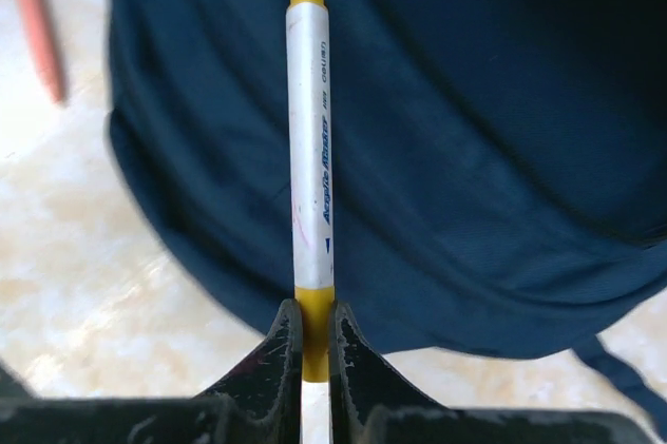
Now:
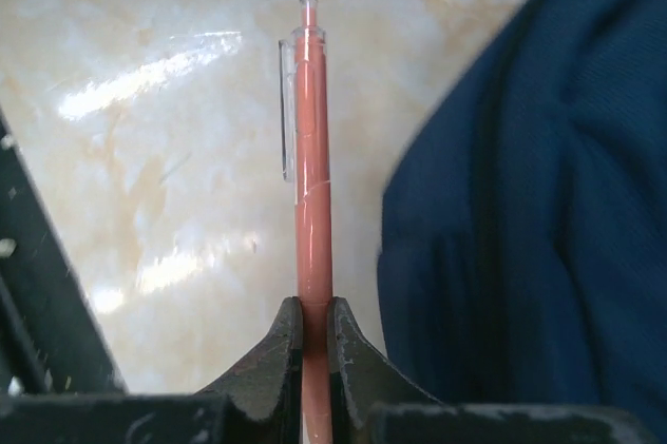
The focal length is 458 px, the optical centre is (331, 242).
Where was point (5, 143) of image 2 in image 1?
out of view
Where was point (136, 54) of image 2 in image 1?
out of view
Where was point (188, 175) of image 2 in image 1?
out of view
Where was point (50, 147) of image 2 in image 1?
out of view
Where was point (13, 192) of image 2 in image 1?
out of view
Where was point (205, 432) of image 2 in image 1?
on the gripper
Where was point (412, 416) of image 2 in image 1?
on the gripper
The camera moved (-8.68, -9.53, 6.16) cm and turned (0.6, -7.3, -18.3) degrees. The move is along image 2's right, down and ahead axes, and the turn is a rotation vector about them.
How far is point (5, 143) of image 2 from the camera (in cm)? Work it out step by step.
In image 1: out of view, so can't triangulate
Depth by eye ≈ 20.5 cm
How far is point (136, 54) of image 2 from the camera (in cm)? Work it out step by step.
In image 1: out of view, so can't triangulate
Depth by eye ≈ 20.0 cm
